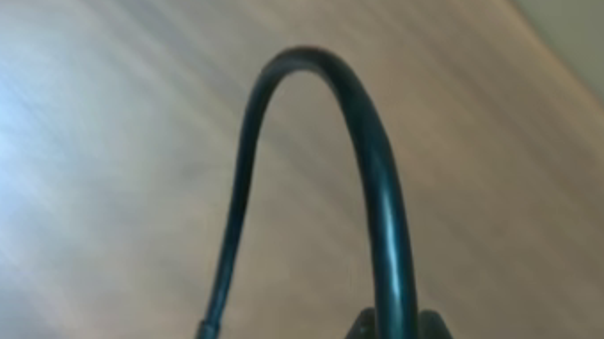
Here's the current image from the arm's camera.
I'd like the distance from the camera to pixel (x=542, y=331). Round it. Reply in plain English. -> Its depth is about 34 cm.
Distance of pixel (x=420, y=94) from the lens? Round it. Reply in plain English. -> Close to 38 cm.
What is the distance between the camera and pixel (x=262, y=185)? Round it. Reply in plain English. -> Somewhere near 32 cm.
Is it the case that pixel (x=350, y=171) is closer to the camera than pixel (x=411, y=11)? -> Yes
